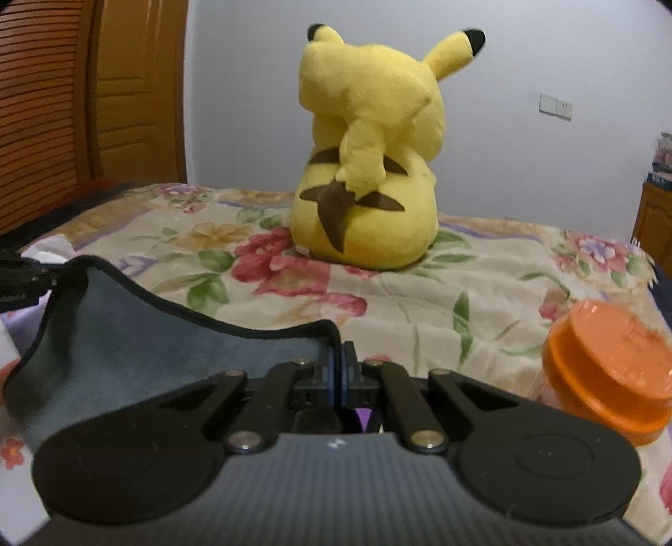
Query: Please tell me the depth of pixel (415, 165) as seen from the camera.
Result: approx. 0.456 m
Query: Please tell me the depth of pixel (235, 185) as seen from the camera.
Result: approx. 1.669 m
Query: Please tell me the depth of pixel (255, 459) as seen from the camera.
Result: approx. 0.050 m
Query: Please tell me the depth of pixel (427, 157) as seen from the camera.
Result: approx. 0.480 m
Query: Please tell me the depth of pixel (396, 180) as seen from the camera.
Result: approx. 0.432 m
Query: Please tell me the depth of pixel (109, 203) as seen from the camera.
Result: approx. 0.636 m
